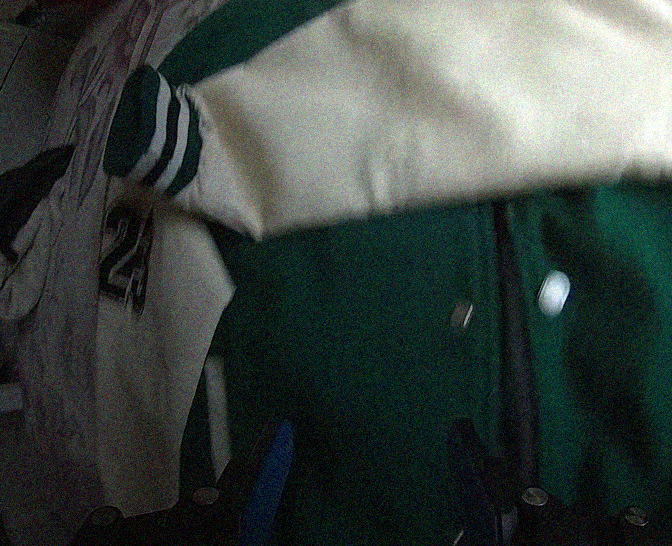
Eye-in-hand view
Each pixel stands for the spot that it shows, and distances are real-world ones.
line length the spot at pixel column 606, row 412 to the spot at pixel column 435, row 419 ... 9.3 centimeters
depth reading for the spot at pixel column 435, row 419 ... 16.5 centimeters
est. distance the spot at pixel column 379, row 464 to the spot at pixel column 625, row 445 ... 13.5 centimeters
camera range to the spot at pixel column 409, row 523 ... 15.6 centimeters
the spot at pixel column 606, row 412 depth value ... 13.7 centimeters
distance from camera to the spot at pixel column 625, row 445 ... 12.6 centimeters
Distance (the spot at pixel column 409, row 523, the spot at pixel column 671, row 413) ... 15.6 centimeters
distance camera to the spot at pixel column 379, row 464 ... 17.1 centimeters
